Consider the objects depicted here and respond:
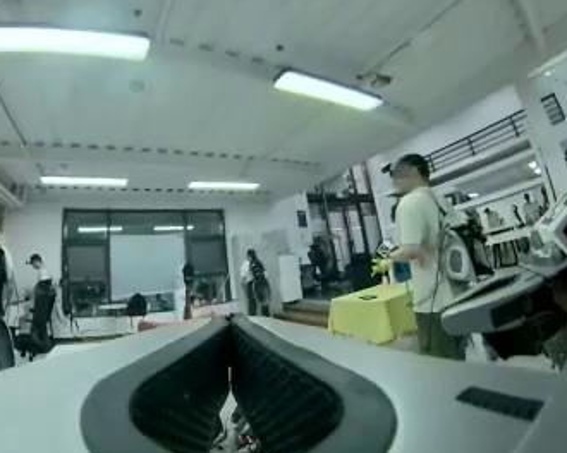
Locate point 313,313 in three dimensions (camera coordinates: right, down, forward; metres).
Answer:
(0.581, 1.608, 4.895)

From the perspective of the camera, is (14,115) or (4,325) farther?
(14,115)

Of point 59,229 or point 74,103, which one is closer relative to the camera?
point 74,103

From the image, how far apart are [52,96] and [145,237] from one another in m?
3.510

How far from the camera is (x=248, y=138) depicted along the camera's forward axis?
3.345 metres

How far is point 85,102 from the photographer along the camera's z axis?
1.862 meters

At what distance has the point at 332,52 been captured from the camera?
80.84 inches

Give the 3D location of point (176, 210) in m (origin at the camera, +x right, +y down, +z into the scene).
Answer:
(-2.260, -0.316, 5.198)

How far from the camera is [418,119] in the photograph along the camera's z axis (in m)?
3.504

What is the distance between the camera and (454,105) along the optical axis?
3.154 m

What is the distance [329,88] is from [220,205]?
413.9cm

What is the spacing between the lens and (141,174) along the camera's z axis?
3858mm

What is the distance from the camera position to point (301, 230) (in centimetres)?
674.7

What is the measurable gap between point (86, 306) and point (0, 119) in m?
3.656

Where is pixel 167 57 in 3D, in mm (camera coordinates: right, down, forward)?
(-790, -1216, 1491)

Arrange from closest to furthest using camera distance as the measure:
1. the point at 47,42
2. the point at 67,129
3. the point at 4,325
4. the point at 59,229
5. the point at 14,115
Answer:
the point at 47,42
the point at 4,325
the point at 14,115
the point at 67,129
the point at 59,229

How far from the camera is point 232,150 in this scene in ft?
11.958

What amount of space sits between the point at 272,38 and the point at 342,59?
0.763m

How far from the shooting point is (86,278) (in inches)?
157.30

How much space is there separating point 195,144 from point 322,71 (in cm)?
191.5

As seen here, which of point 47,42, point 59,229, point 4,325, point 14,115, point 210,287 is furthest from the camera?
point 210,287

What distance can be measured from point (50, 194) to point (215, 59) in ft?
14.130

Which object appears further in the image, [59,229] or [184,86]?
[59,229]
